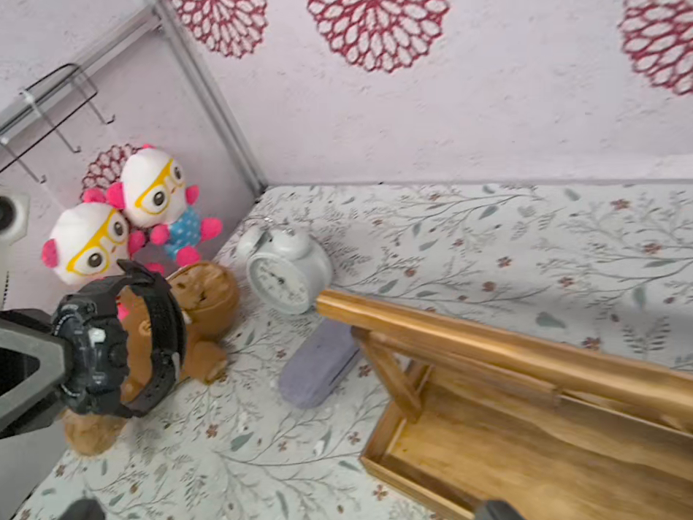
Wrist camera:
Operator: The black watch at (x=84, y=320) stays put; if you carried the white alarm clock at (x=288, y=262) there, would you move it right or left across the image?
A) right
B) left
Robot: B) left
Operator: What is the depth of the black watch relative to the brown bear plush, as seen from the camera: farther or closer?
A) farther
B) closer
Robot: B) closer
Operator: the spot where the brown bear plush at (x=205, y=283) is: what camera-relative move (left/right, up/down, forward/back) gets the white alarm clock at (x=288, y=262) there?
A) right 0.120 metres; down 0.030 metres; forward 0.089 metres
B) right 0.120 metres; up 0.030 metres; forward 0.089 metres
C) left 0.120 metres; down 0.030 metres; forward 0.089 metres
D) left 0.120 metres; up 0.030 metres; forward 0.089 metres
Robot: C) left 0.120 metres; down 0.030 metres; forward 0.089 metres
Operator: Assess: is the black watch narrow enough for a finger spread of 0.08 metres?
A) Yes
B) No
Robot: A) Yes
